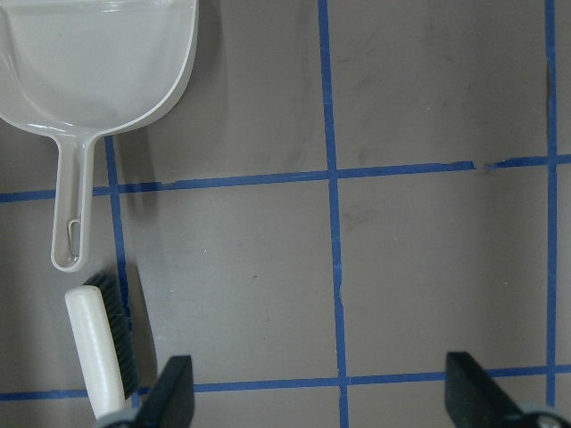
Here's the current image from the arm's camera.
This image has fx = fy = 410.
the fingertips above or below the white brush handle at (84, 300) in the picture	below
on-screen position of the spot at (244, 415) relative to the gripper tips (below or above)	below
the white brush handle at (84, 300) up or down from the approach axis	down
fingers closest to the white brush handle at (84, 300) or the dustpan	the white brush handle
